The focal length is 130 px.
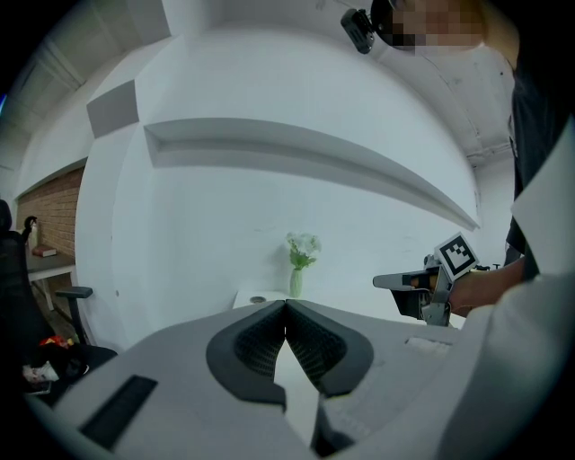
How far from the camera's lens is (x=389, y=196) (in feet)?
2.657

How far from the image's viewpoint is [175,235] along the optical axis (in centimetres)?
53.0

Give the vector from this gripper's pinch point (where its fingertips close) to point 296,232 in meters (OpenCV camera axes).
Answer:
(0.038, -0.046, 0.546)

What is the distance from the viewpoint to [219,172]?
1.900 ft

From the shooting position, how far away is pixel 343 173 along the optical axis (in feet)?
2.372

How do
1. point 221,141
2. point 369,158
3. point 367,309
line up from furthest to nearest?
point 369,158, point 221,141, point 367,309

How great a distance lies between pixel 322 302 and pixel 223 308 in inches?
18.61

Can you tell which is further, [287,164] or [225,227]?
[287,164]

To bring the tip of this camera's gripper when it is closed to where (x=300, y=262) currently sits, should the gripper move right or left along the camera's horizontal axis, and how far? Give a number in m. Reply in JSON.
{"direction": "right", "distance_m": 0.048}

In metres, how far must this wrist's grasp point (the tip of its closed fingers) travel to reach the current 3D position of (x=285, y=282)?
0.569

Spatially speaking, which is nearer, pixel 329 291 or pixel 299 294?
pixel 299 294

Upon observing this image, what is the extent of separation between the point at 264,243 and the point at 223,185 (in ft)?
1.094

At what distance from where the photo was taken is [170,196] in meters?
0.524

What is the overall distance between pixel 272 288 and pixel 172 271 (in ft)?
1.634

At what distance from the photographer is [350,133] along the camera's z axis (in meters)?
0.555

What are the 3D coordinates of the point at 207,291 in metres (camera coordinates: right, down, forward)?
(-0.376, 0.288, 0.558)

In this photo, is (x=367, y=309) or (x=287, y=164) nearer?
(x=367, y=309)

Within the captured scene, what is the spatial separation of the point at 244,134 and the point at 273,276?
697 mm

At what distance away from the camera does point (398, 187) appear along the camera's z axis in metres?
0.840

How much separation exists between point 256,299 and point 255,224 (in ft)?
1.090

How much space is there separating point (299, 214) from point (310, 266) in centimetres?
26.9

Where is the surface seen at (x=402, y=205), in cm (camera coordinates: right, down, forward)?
(88.0, -19.4, 84.4)

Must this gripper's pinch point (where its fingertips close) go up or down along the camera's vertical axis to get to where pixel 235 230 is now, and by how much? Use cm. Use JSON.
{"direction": "up", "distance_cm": 5.5}

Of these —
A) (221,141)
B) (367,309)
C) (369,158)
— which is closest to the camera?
(367,309)

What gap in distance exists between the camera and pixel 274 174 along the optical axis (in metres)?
0.637

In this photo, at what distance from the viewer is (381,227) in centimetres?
78.4

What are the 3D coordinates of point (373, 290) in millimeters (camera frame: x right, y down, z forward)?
(516, 358, 691)
